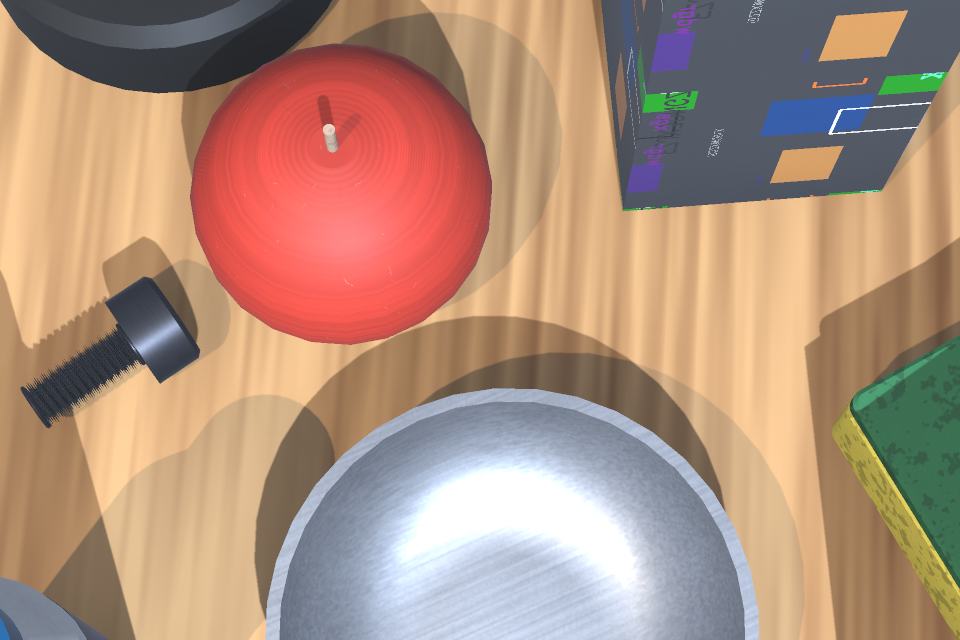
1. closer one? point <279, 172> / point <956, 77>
point <279, 172>
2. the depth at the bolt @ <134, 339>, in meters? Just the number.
0.466
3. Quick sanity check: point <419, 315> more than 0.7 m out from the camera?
No.
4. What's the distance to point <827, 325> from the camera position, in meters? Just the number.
0.490
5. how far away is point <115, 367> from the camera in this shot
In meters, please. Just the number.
0.472
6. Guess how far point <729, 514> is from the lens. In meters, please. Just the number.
0.477
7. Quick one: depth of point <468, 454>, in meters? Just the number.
0.468
